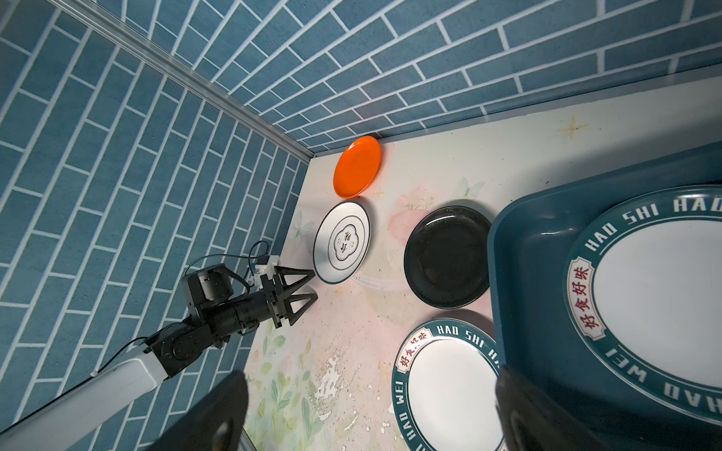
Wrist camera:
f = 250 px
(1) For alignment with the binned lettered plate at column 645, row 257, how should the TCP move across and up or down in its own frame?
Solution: right: 0.28 m, down: 0.04 m
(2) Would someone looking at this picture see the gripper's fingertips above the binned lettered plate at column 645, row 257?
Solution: no
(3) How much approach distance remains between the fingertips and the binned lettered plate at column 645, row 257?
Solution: 0.15 m
